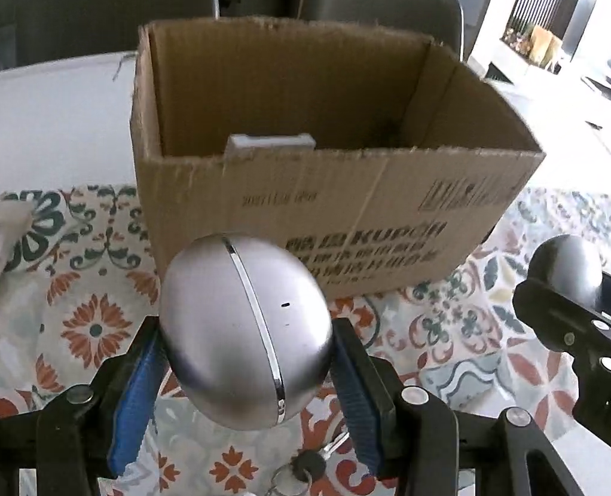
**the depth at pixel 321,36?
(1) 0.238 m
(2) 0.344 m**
1

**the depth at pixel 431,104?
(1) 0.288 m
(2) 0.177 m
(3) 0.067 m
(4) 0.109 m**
1

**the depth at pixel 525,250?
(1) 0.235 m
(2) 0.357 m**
2

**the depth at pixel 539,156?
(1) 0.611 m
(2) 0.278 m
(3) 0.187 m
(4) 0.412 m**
3

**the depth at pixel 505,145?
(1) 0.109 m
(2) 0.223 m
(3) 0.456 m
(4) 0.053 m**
2

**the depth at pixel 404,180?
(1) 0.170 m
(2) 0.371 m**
1

